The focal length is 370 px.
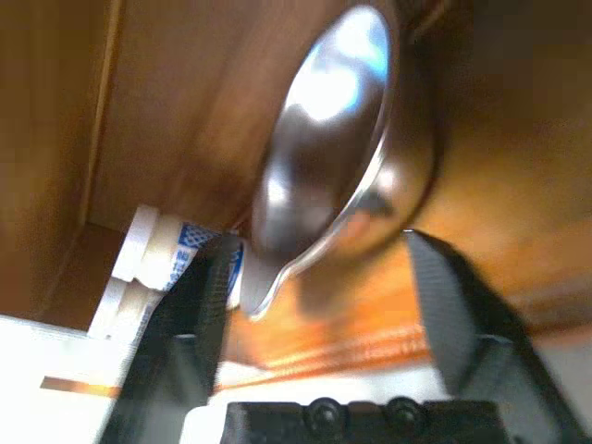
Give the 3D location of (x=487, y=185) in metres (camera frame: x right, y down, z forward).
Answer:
(0.066, -0.012, 0.122)

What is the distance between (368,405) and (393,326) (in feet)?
0.256

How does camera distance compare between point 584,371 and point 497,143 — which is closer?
point 584,371

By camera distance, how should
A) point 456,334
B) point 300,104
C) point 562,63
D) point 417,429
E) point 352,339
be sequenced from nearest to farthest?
1. point 417,429
2. point 456,334
3. point 562,63
4. point 352,339
5. point 300,104

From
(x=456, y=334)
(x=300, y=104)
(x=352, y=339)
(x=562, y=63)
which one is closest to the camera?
(x=456, y=334)

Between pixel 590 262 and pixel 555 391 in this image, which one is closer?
pixel 555 391

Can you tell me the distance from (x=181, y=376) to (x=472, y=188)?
0.360ft

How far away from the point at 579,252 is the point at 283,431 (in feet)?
0.292

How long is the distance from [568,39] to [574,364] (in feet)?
0.290

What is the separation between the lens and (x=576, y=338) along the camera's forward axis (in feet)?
0.296

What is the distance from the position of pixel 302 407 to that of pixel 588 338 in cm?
7.4

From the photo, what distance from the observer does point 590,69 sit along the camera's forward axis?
9.8cm

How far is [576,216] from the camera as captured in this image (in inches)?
3.84

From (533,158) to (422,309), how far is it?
58 millimetres

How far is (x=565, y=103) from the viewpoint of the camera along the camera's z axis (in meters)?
0.102

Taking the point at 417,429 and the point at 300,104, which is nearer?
the point at 417,429

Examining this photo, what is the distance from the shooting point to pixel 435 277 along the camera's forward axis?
9.2 cm

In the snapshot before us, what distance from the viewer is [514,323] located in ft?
0.242

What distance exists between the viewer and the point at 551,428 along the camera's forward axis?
6.1cm

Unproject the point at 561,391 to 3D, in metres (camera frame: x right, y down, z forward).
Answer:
(0.047, 0.030, 0.063)

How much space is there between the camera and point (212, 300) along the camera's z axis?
82 millimetres

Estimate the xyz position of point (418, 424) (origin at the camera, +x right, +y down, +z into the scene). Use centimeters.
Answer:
(2.2, 3.4, 6.1)

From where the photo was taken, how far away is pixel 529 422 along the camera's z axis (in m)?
0.064
